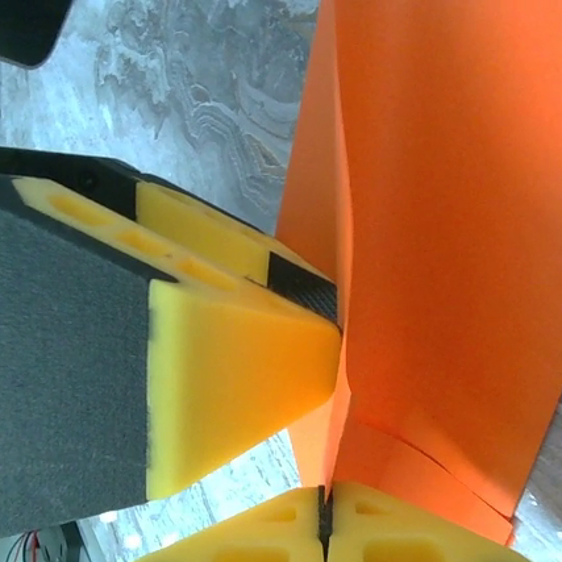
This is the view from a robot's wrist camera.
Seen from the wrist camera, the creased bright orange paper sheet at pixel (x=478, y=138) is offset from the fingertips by 30 mm right.
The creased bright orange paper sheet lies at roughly 99 mm from the camera.
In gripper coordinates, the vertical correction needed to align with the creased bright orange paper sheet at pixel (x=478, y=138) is 61 mm up.
